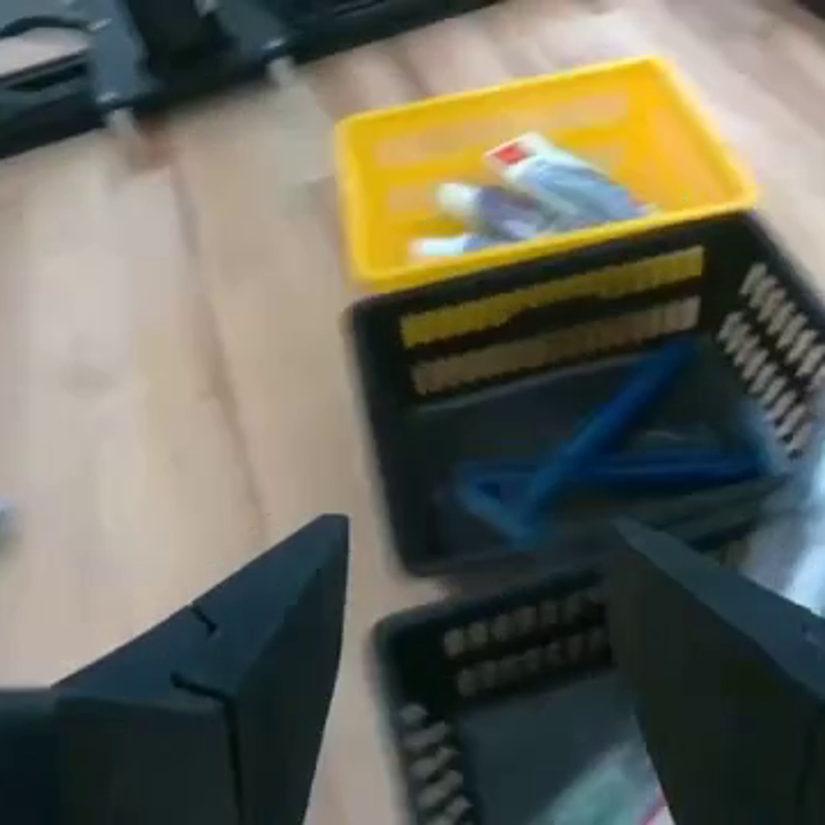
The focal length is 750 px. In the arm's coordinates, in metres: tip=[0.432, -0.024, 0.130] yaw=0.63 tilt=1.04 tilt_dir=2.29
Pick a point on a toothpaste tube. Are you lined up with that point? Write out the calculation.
Toothpaste tube: pixel (541, 170)
Going straight down, the gripper lands at: (528, 773)
Offset right in the picture ≈ 0.028 m
Offset up in the picture ≈ 0.242 m
Picture right, in the arm's axes = (cos(yaw), sin(yaw)) = (cos(0.63), sin(0.63)) = (0.808, 0.589)
Picture up, in the arm's axes = (-sin(yaw), cos(yaw)) = (-0.589, 0.808)
Move = offset right × picture right + offset up × picture up = 0.028 × (0.808, 0.589) + 0.242 × (-0.589, 0.808) = (-0.120, 0.212) m
Target = tip + move = (0.432, -0.024) + (-0.120, 0.212) = (0.312, 0.188) m
Length of the move = √((-0.120)² + 0.212²) = 0.244 m
Lined up (within 0.02 m)? 0.244 ≥ 0.02, so no
